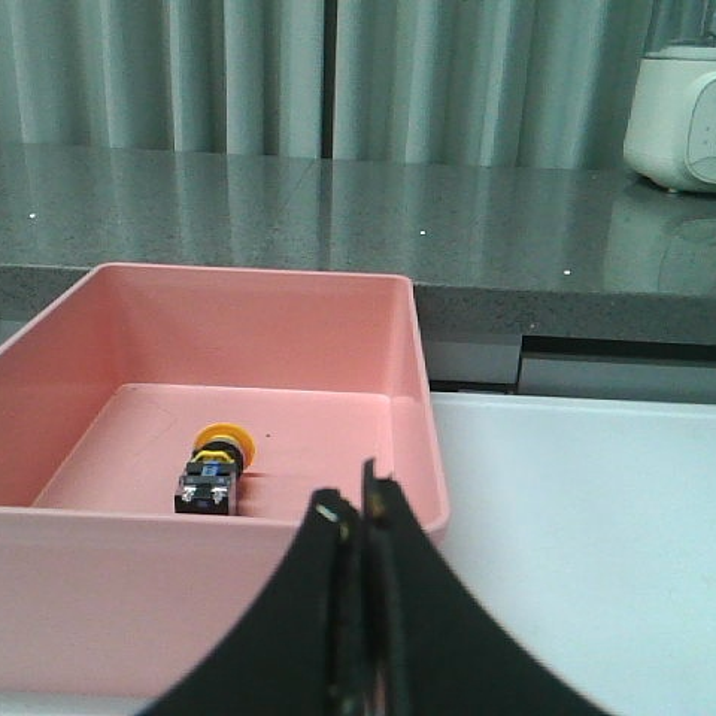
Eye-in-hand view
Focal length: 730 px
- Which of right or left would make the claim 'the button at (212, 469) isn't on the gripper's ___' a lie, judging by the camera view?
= left
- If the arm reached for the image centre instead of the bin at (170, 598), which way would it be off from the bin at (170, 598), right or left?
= right
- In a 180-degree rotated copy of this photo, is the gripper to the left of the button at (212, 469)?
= yes
